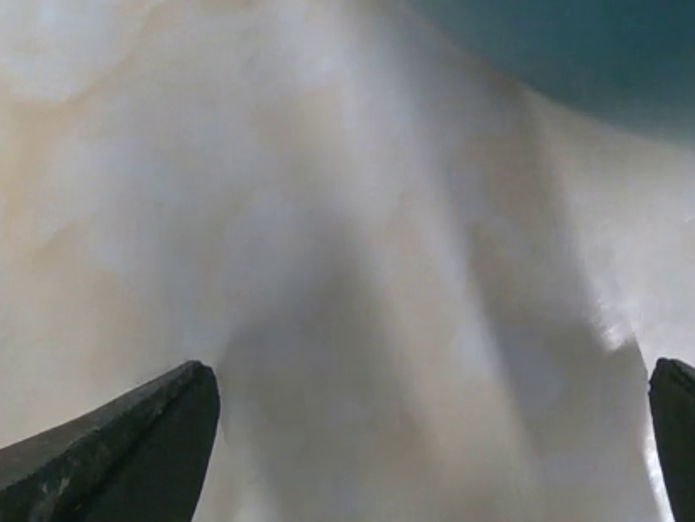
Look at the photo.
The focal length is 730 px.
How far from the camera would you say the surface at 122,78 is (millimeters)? 166 millimeters
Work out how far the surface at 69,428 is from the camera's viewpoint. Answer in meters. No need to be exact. 0.11 meters
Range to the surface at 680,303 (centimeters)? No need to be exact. 15 centimeters
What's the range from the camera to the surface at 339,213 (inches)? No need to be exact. 6 inches
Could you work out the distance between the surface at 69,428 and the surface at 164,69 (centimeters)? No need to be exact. 9 centimeters
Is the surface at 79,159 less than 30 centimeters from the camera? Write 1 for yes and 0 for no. 1
